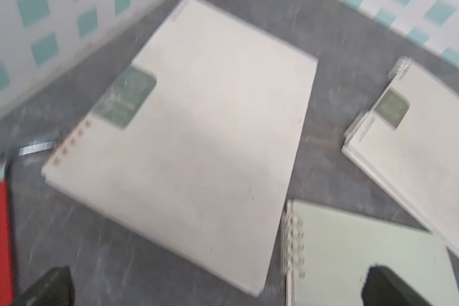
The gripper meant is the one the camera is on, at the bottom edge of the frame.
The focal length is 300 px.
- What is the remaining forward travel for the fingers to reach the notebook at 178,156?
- 0.154 m
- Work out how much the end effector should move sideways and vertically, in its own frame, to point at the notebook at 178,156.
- Left: 0.030 m / down: 0.054 m
